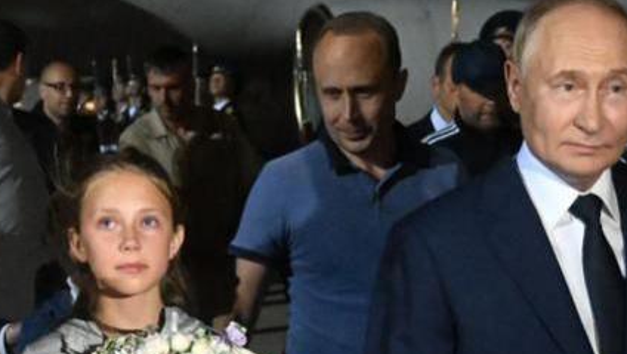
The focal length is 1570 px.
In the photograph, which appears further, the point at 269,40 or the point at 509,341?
the point at 269,40

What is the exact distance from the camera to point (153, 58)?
7355mm

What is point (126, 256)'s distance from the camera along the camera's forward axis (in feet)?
10.4

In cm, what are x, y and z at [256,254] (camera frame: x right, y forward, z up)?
(-15, 414, -20)

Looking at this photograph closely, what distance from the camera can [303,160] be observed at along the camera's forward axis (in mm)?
4129

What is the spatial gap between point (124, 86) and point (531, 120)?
14.4 m

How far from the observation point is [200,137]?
23.9 ft

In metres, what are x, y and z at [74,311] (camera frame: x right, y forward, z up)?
(-0.51, 3.33, -0.29)

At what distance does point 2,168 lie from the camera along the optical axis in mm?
5559

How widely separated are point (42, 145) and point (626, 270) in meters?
4.43

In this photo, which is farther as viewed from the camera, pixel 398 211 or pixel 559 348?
pixel 398 211

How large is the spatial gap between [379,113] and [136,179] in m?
0.96

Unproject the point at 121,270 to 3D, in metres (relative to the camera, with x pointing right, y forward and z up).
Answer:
(-0.39, 3.15, -0.19)

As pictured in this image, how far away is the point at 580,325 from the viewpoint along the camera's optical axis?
261cm

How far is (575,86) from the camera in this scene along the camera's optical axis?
265cm

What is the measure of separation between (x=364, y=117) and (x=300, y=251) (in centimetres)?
38

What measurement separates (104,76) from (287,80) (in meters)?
2.27

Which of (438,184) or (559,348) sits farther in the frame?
(438,184)

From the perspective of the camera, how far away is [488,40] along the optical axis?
19.2 feet

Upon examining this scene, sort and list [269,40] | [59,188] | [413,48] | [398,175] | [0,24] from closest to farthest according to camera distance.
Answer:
1. [59,188]
2. [398,175]
3. [0,24]
4. [413,48]
5. [269,40]

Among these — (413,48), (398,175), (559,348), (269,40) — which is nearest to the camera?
(559,348)

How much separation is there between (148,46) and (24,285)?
10687 mm

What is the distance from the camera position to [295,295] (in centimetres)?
415
